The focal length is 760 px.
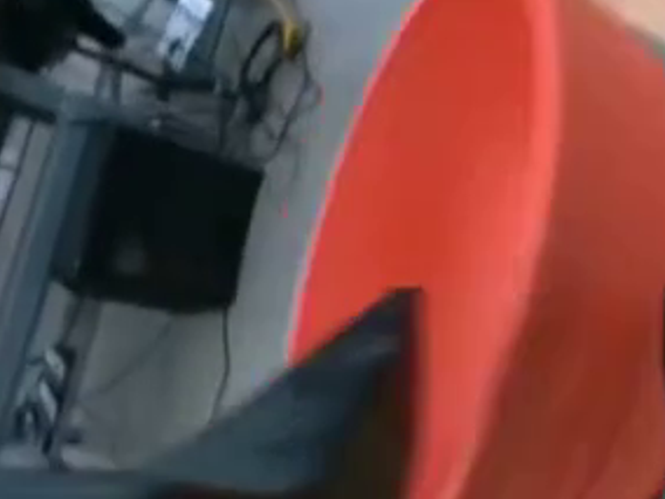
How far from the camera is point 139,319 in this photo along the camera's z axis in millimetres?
2912

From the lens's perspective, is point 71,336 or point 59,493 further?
point 71,336

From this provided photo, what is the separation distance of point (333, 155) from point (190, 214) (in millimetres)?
467

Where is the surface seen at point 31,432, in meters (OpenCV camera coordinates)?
(-0.970, 0.598, 2.793)

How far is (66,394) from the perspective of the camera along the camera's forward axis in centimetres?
282.5

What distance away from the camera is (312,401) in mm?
73

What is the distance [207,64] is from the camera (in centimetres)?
252.2

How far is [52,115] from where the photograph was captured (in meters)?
2.175

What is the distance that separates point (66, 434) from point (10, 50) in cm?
136.2

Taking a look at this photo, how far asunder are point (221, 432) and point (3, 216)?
243.4 centimetres

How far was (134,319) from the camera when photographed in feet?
9.608

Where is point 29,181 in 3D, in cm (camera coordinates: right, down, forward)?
(-83.3, -19.8, 232.5)

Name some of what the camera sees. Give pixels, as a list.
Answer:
- red bowl (546, 190)

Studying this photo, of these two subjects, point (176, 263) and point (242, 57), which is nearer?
point (176, 263)

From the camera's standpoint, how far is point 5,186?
7.612ft

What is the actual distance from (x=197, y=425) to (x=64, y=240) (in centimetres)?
67.9

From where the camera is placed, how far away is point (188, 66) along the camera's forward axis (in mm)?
2504
